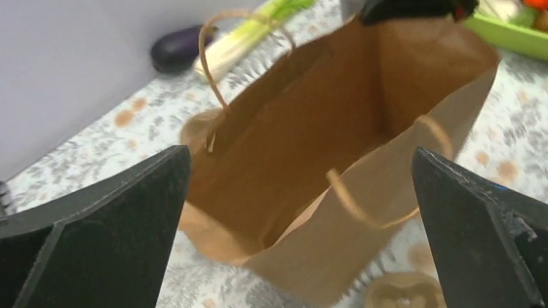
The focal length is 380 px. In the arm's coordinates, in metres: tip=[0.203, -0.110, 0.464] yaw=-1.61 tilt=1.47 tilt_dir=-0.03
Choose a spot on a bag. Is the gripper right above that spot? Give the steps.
Bag: at (334, 108)
Where the gripper would land: (351, 306)
Gap right in the picture: about 0.002 m
Gap up in the picture: about 0.179 m
Picture right, in the arm's axes = (cos(yaw), sin(yaw)) = (cos(-1.61), sin(-1.61)) = (-0.039, -0.999)
Picture up, in the arm's axes = (-sin(yaw), cos(yaw)) = (0.999, -0.039)
Move = gap right * picture right + gap up * picture up = 0.002 * (-0.039, -0.999) + 0.179 * (0.999, -0.039) = (0.179, -0.009) m
New position = tip + move = (0.203, -0.110) + (0.179, -0.009) = (0.382, -0.119) m
Distance to move = sqrt(0.179^2 + (-0.009)^2) = 0.179 m
Lined up (within 0.02 m)? 0.179 >= 0.02, so no
